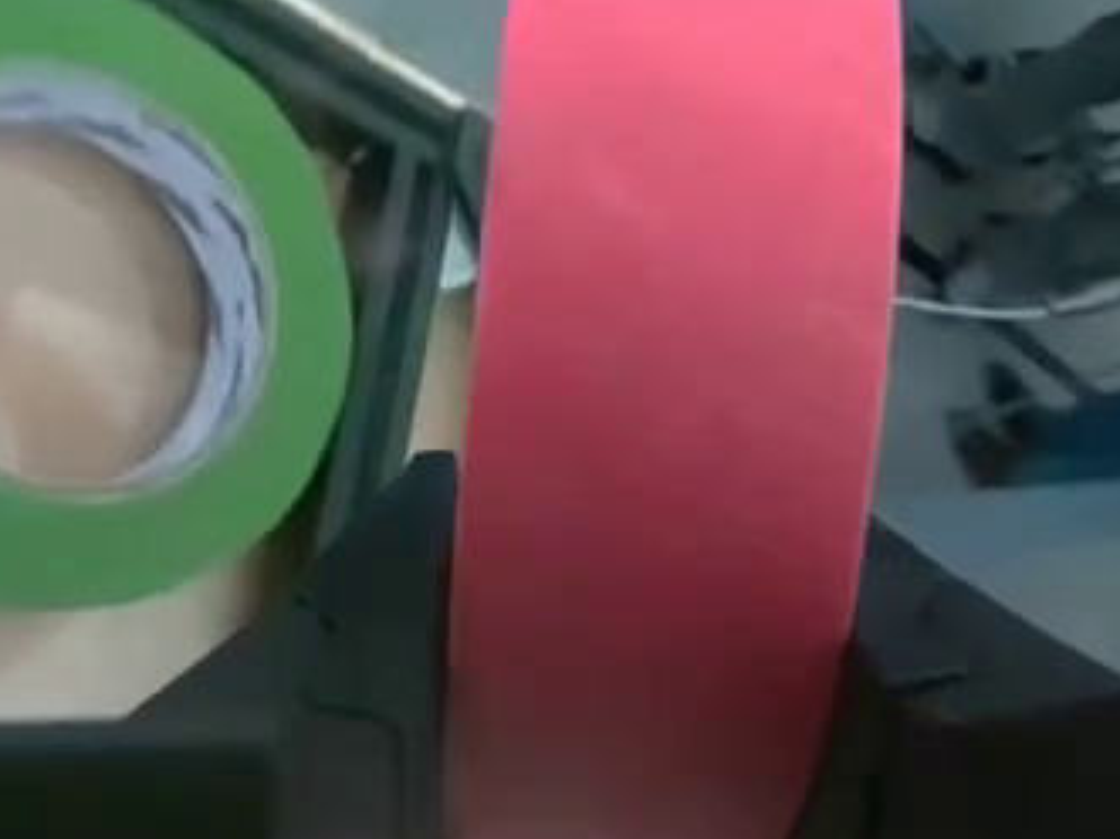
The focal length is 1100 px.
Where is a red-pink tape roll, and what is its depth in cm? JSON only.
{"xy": [681, 268], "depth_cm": 6.8}
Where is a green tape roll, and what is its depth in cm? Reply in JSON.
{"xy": [11, 296], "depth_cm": 21.9}
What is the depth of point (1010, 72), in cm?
241.3
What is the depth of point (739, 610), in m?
0.07
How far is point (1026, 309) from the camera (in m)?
2.14
